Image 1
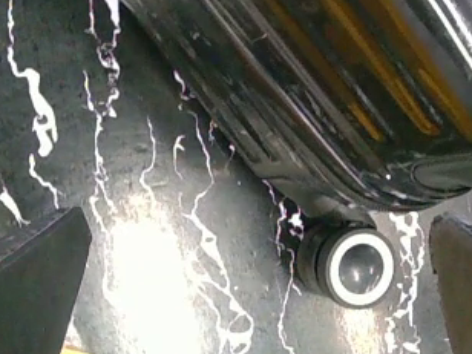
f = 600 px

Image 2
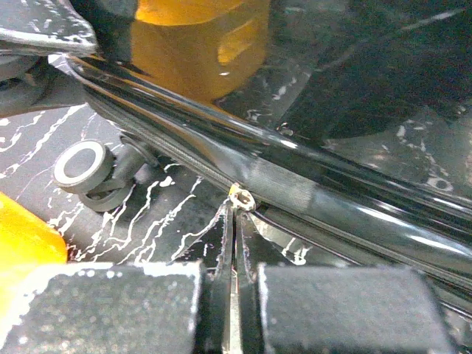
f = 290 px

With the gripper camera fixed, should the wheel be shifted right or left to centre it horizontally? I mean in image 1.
left
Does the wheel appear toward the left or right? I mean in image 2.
left
